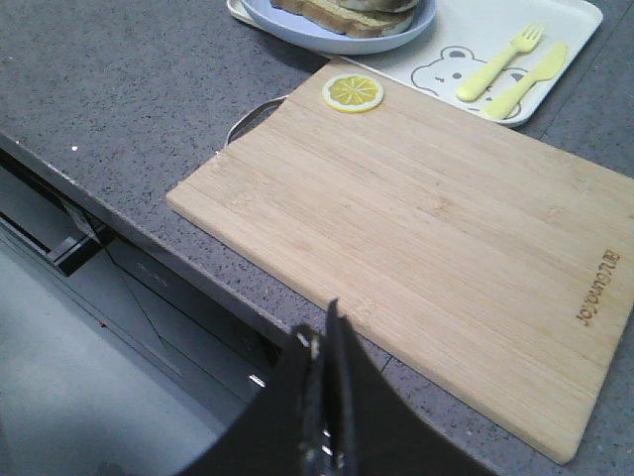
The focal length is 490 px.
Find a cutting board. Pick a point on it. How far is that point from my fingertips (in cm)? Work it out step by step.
Where the fingertips would meet: at (326, 360), depth ≈ 11.7 cm
Cutting board: at (427, 239), depth ≈ 36.2 cm
Forward = object depth − fingertip depth = 36.2 − 11.7 = 24.5 cm
Right of the fingertips ≈ 8.1 cm
Down from the fingertips ≈ -2.2 cm
Straight-line distance = √(forward² + right² + down²) = √(24.5² + 8.1² + (-2.2)²) = 25.9 cm
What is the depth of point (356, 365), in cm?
9.1
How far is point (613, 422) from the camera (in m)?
0.298
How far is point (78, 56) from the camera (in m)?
0.534
